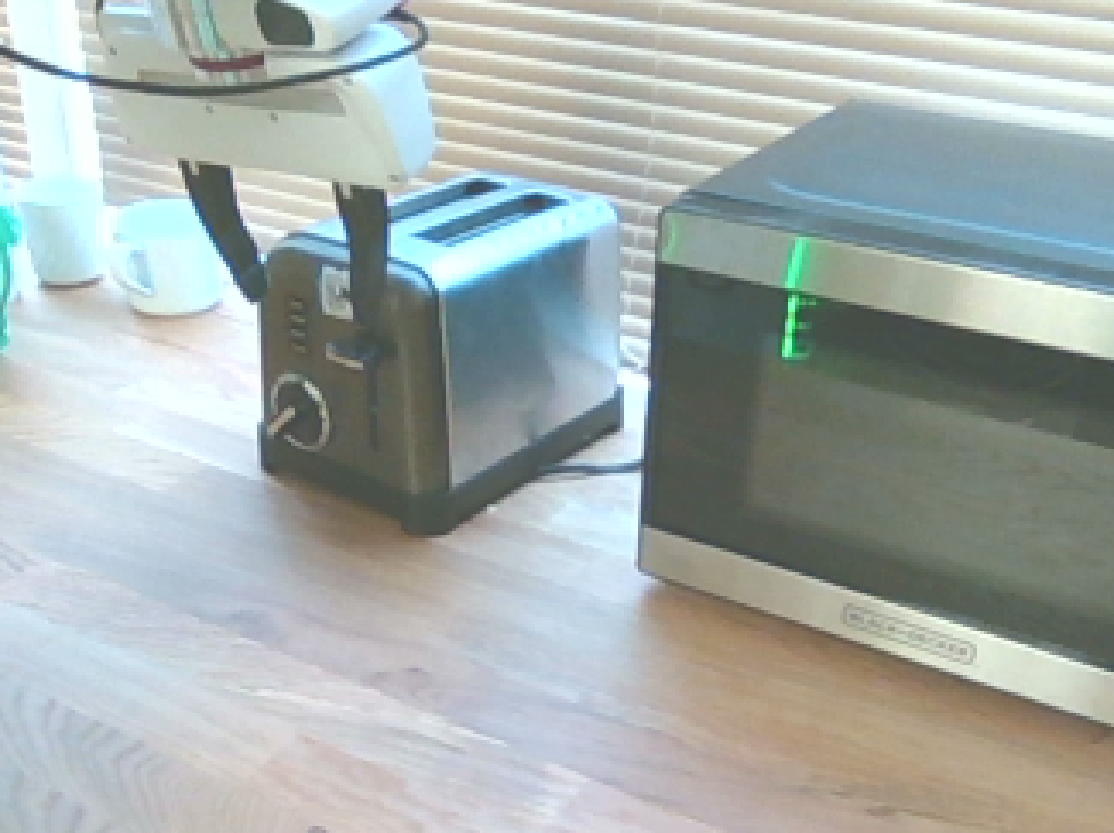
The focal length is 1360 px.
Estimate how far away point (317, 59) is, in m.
0.66
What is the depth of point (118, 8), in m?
0.74
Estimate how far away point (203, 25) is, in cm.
66.6
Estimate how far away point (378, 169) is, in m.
0.70
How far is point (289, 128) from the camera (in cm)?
71.4
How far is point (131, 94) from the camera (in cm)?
75.7
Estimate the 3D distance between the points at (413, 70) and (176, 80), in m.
0.14
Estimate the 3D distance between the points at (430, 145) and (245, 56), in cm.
10.3
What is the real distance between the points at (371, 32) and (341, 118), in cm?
4.6
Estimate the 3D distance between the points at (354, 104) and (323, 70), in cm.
2.2
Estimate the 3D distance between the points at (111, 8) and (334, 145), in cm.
15.7
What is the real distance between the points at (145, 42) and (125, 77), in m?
0.03
